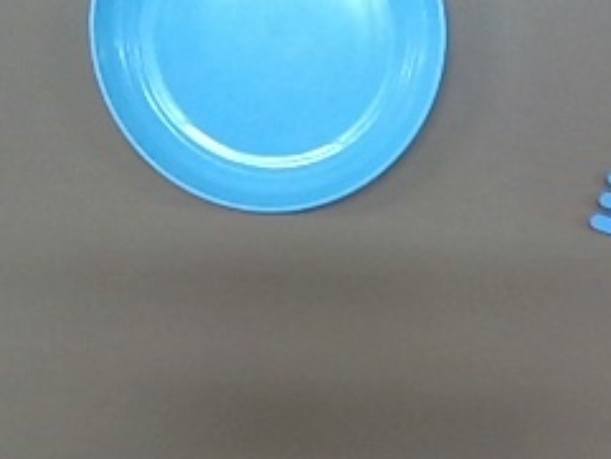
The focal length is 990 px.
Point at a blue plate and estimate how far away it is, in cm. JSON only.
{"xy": [267, 8], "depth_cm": 56.2}
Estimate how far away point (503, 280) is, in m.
0.604
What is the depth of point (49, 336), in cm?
61.0
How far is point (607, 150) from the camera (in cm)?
58.6
